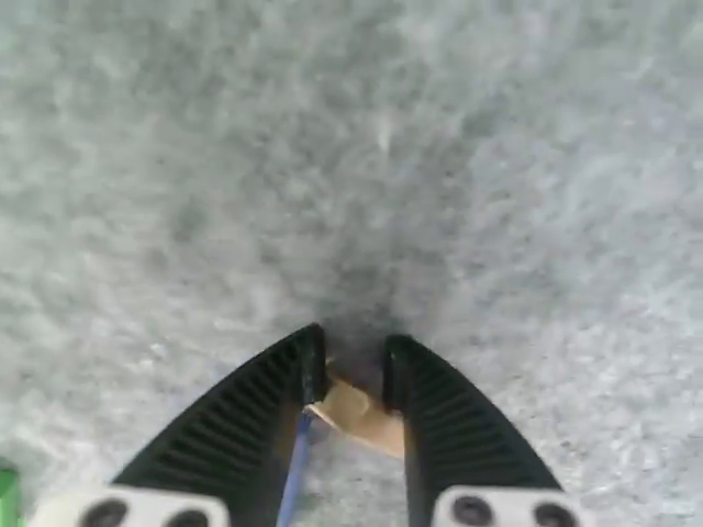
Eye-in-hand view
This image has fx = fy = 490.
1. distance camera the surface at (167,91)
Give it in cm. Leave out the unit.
9.4
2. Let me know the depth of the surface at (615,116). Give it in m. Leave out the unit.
0.094
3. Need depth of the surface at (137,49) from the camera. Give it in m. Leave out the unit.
0.091
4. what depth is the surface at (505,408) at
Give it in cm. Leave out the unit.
13.0
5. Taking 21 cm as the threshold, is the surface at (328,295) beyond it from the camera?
No
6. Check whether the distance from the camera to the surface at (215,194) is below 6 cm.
No
